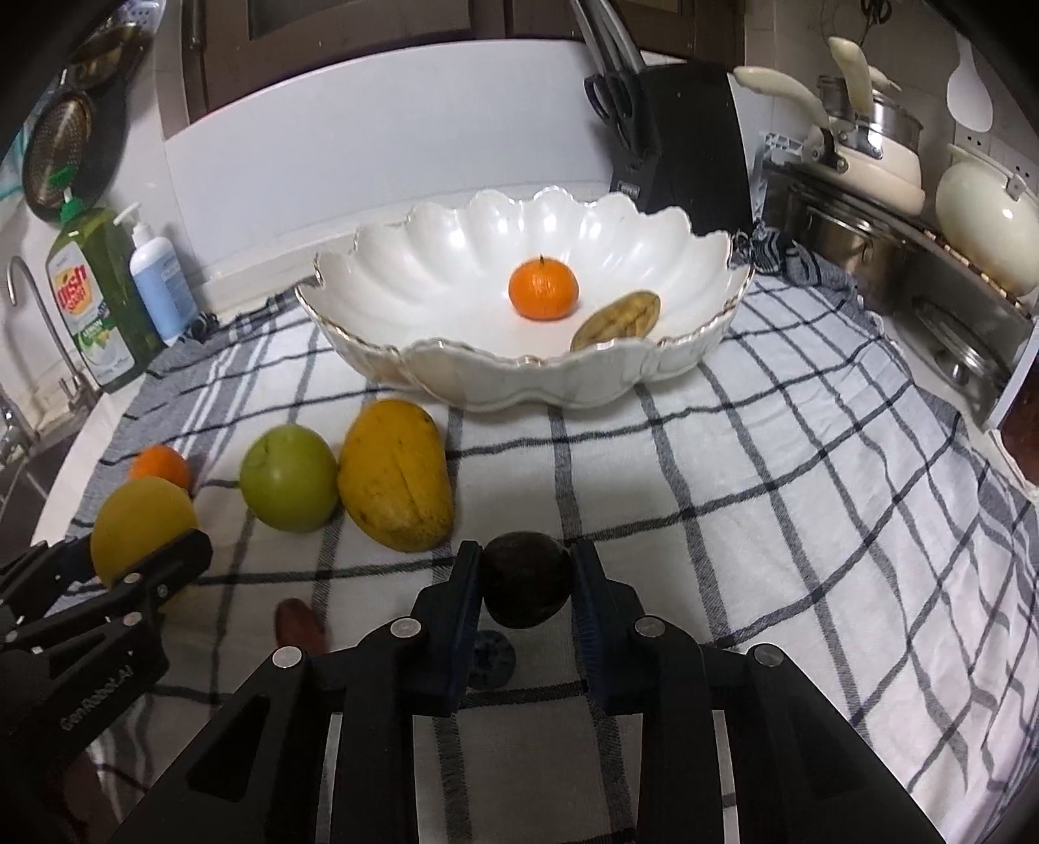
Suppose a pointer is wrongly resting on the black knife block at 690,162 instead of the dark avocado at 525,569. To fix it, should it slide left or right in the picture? left
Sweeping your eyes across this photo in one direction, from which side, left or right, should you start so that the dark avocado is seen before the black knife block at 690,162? left
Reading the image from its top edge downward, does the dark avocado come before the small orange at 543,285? no
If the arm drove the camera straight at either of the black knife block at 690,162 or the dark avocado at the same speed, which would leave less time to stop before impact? the dark avocado
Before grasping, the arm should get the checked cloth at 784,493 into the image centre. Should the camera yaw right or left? right
